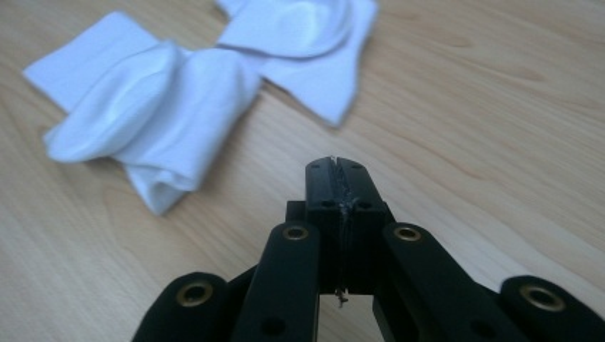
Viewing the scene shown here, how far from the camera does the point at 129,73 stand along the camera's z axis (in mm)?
183

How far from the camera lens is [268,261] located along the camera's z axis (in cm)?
6.4

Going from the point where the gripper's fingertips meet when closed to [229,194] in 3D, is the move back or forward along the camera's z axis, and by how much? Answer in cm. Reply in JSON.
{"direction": "forward", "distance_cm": 4.8}

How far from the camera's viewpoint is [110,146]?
160 millimetres

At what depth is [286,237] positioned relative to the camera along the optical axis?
72 mm

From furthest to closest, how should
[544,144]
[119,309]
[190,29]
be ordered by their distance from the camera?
1. [190,29]
2. [544,144]
3. [119,309]

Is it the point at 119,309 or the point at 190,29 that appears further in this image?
the point at 190,29

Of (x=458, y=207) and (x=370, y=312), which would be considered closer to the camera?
(x=370, y=312)

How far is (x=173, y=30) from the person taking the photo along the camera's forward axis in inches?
8.57

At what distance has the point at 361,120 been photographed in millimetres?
184

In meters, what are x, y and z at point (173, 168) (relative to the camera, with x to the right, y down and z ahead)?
(-0.066, -0.001, 0.160)

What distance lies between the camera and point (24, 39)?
20.9cm

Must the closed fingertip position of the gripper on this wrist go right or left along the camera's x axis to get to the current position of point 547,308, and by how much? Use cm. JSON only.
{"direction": "right", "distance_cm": 3.3}

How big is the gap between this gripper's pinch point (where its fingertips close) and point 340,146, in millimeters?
68

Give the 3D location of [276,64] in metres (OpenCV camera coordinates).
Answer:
(-0.017, -0.069, 0.202)

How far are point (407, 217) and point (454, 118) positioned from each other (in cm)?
7.3

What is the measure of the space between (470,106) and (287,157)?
118 mm

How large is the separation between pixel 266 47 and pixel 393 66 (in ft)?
0.28

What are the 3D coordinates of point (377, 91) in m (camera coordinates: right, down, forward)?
(0.047, -0.050, 0.195)

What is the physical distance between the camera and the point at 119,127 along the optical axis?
0.17 metres

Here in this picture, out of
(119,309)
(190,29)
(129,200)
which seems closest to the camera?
(119,309)

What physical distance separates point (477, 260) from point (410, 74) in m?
0.12

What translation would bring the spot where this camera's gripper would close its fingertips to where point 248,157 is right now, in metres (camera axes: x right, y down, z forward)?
(-0.038, -0.014, 0.058)

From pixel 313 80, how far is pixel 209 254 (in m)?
0.12

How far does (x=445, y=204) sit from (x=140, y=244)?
0.501ft

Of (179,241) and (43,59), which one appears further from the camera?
(43,59)

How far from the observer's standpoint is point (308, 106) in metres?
0.19
